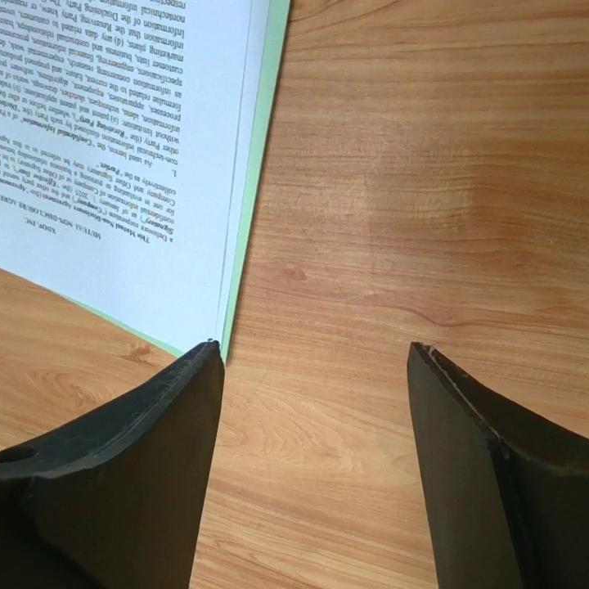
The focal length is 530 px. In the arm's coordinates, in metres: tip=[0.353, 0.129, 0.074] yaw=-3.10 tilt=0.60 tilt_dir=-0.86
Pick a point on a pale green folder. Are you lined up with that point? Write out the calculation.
Pale green folder: at (232, 305)
Going straight down, the gripper lands at: (374, 281)
Error right in the picture: about -0.064 m
Error up in the picture: about -0.021 m
Picture right, in the arm's axes = (cos(yaw), sin(yaw)) = (cos(-3.10), sin(-3.10)) = (-0.999, -0.042)
Picture up, in the arm's axes = (-sin(yaw), cos(yaw)) = (0.042, -0.999)
Move = error right * picture right + error up * picture up = -0.064 * (-0.999, -0.042) + (-0.021) * (0.042, -0.999) = (0.063, 0.024) m
Target = tip + move = (0.353, 0.129) + (0.063, 0.024) = (0.416, 0.153) m
Distance to move = sqrt(0.063^2 + 0.024^2) = 0.067 m
Lined up (within 0.02 m)? 0.067 >= 0.02, so no
